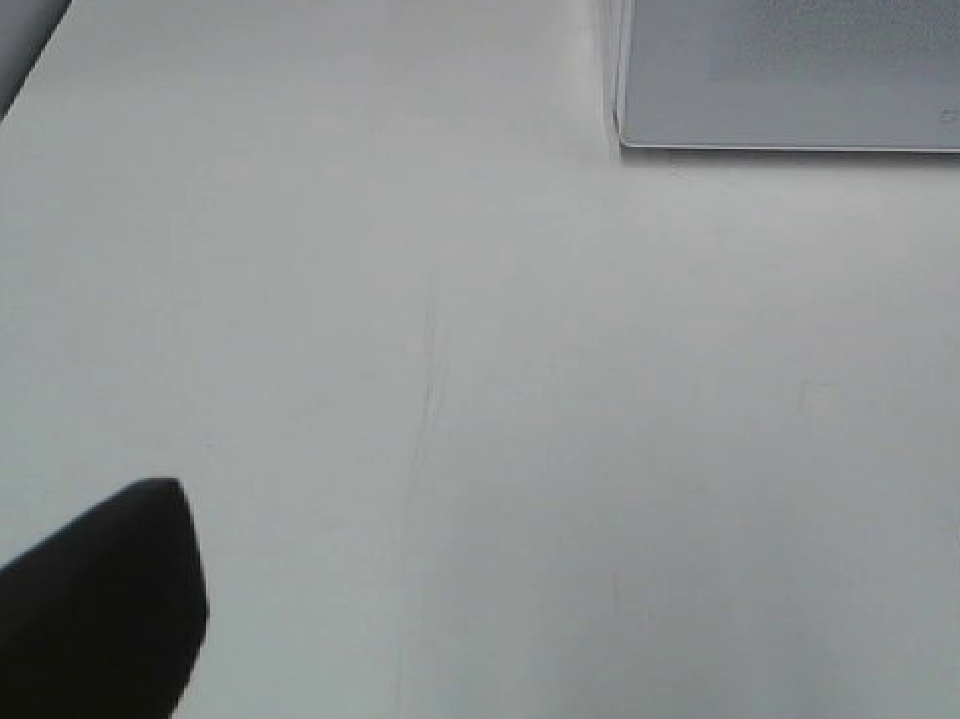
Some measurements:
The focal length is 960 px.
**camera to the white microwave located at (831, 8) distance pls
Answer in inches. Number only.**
19.4

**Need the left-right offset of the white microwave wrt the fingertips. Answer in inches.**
5.0 right

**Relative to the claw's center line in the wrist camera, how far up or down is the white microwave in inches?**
1.3 up

